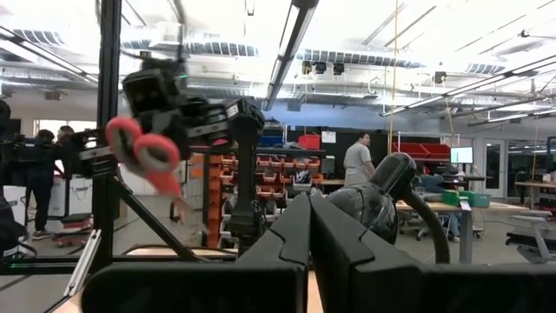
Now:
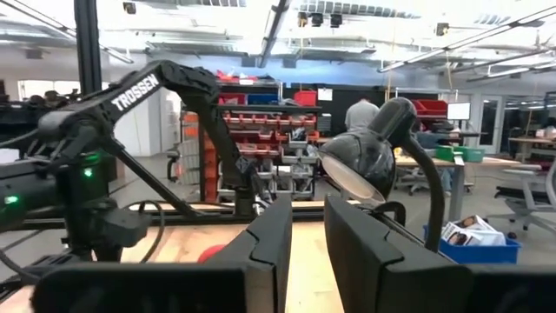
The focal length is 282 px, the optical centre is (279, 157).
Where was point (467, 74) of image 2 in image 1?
[468, 119]
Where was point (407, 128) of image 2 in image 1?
[407, 182]
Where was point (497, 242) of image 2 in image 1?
hidden
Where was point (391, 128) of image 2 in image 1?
[392, 182]
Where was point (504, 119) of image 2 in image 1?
[508, 163]
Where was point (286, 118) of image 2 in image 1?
[290, 161]
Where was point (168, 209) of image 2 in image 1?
[169, 254]
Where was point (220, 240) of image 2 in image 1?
hidden
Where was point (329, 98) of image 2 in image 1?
[333, 141]
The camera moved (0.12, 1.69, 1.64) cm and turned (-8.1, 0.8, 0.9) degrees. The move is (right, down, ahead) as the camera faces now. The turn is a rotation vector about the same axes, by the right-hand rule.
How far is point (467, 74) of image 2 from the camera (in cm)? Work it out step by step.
Same point in image 1: (468, 119)
Lens distortion: small
With the camera's turn undone = (468, 119) rotated by (8.1, -0.8, -0.9) degrees = (467, 75)
Parallax in y = 75 - 74 = 1 px, too small to triangulate
Depth ~ 494.1 cm
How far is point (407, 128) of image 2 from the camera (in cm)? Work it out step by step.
Same point in image 1: (407, 182)
Lens distortion: small
With the camera's turn undone = (407, 182) rotated by (8.1, -0.8, -0.9) degrees = (402, 140)
Parallax in y = 140 - 128 = 12 px
Pixels from centre = 140 - 157 = -17 px
Depth = (focal length * move down - pixels from centre * move ahead) / parallax = (282 * 1.69 - (-17) * 1.64) / 12 = (476.58 - (-27.88)) / 12 = 504.46 / 12 = 42.0 cm
